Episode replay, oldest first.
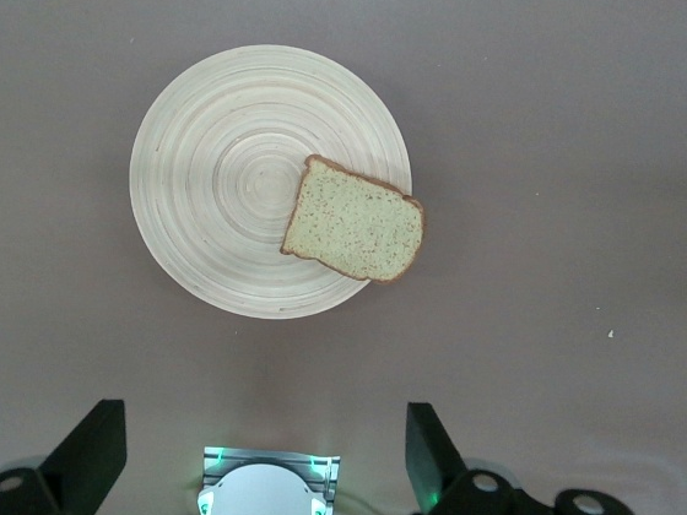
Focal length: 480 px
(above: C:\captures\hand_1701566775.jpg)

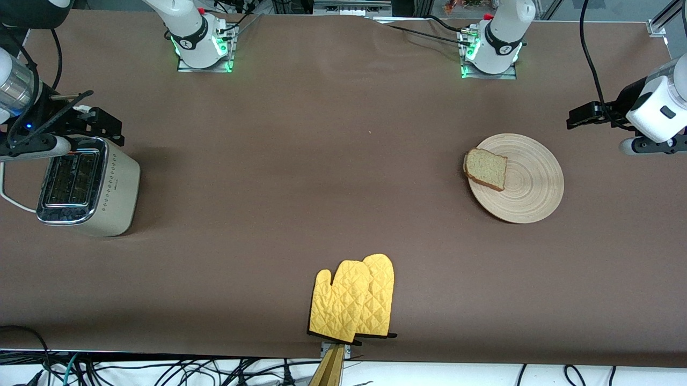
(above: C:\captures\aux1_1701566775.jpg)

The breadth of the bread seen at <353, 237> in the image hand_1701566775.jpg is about 139 millimetres.
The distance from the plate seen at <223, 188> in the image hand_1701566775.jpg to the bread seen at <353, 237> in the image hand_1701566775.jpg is 154 millimetres.
